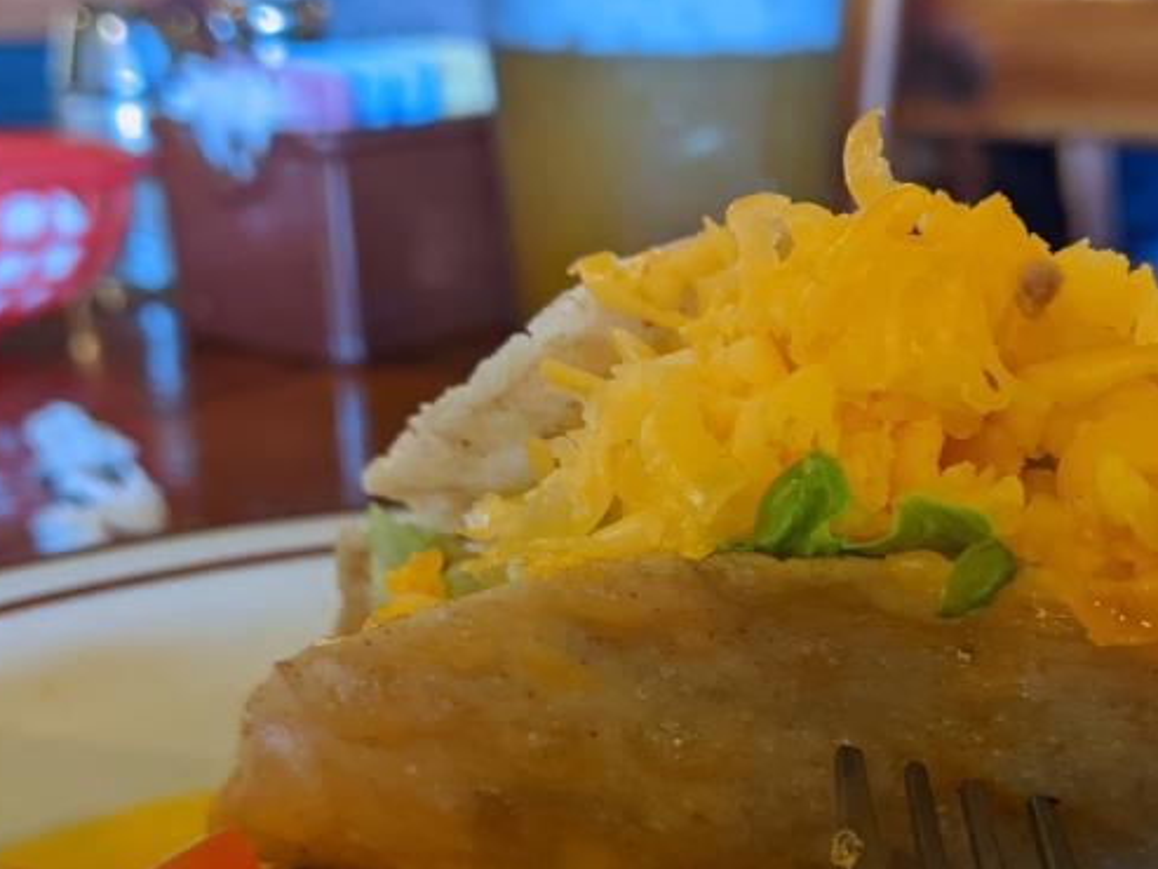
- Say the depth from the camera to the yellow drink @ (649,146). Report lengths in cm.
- 58.6cm.
